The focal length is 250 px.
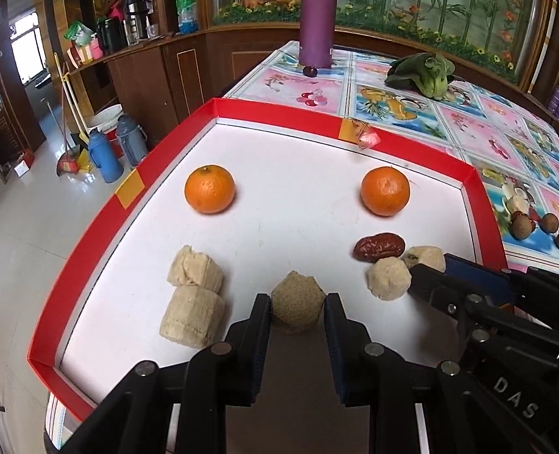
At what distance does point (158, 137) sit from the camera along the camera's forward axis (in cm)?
140.1

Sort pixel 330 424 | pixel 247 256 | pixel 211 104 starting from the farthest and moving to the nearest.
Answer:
pixel 211 104
pixel 247 256
pixel 330 424

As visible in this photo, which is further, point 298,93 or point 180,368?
point 298,93

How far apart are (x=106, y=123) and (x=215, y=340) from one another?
1.666 m

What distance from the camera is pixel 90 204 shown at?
1248mm

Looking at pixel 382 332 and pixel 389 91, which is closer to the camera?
pixel 382 332

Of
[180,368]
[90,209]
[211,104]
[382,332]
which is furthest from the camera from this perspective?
[90,209]

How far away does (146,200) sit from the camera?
0.170 meters

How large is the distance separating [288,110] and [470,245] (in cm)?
19.2

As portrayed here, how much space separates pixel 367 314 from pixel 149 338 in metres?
0.120

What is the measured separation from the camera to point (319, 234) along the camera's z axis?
15.7 centimetres

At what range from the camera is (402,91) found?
344 millimetres

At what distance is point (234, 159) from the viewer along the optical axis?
20.1 centimetres

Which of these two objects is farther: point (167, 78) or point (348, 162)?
point (167, 78)

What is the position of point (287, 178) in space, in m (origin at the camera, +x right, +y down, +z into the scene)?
(0.006, -0.037, 0.188)

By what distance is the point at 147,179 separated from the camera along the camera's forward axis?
167 mm

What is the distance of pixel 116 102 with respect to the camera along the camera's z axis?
141.9 cm

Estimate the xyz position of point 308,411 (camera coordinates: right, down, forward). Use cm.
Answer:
(1.2, 8.6, 9.5)

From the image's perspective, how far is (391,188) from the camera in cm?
14.8

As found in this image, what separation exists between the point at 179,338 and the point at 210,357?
0.037 m

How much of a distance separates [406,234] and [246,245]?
0.108 metres

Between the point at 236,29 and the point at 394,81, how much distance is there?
1.052 metres

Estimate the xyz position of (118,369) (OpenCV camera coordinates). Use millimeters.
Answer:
(-90, 76, 102)
